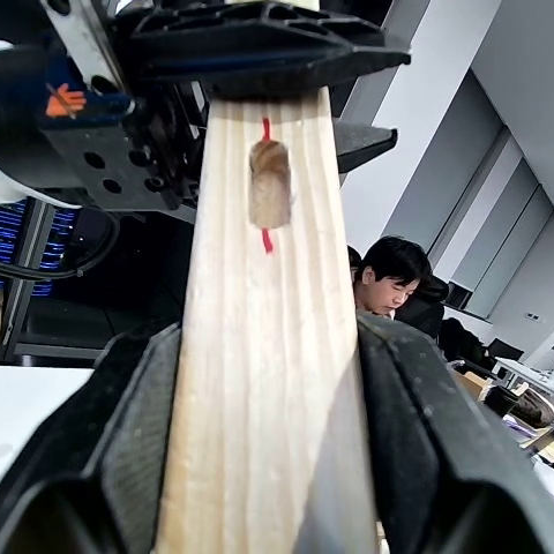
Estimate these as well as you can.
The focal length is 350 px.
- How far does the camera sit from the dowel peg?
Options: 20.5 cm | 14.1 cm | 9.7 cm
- 9.7 cm
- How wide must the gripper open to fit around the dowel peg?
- 1.1 cm
